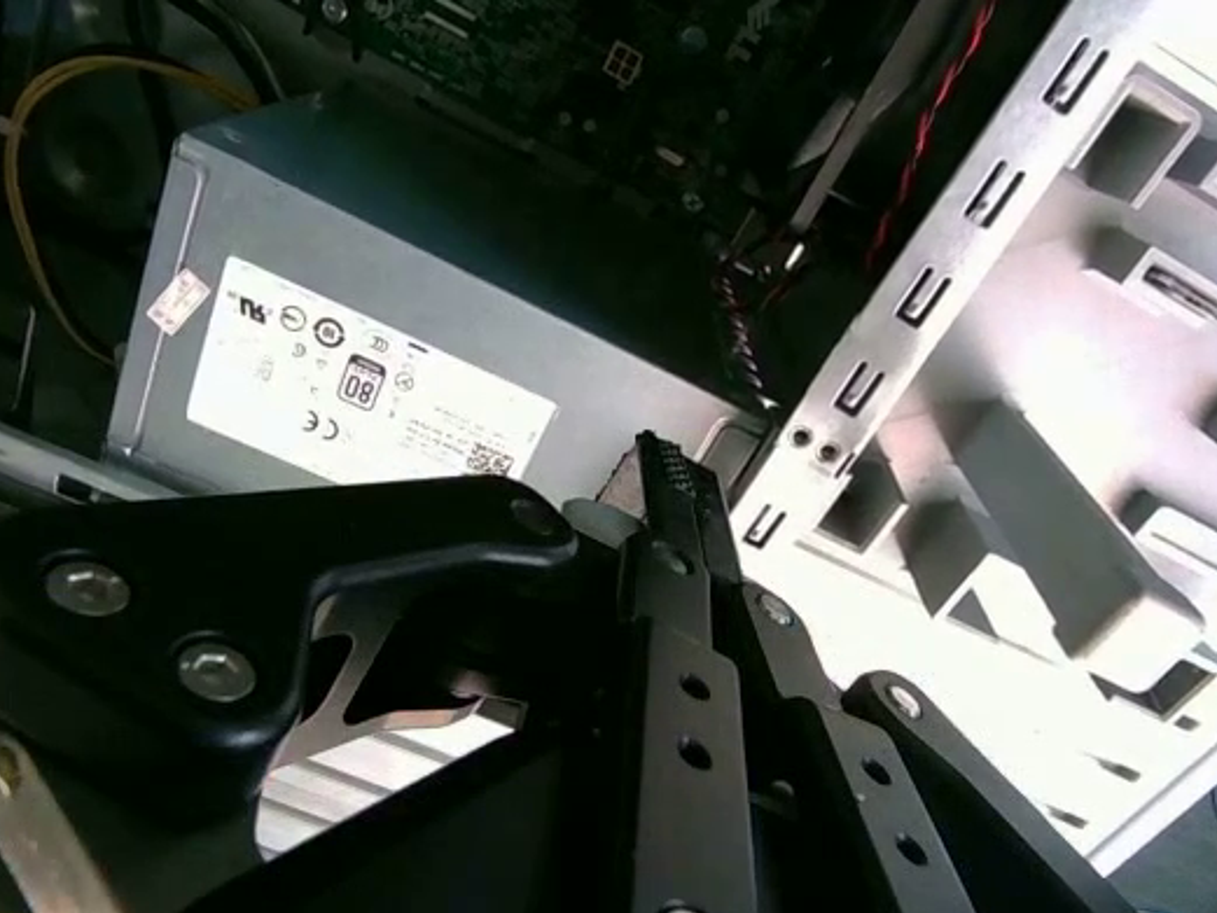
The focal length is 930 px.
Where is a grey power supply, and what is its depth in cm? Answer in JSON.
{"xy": [381, 297], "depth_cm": 20.0}
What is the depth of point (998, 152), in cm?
16.6
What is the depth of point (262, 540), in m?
0.091
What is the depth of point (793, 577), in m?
0.420
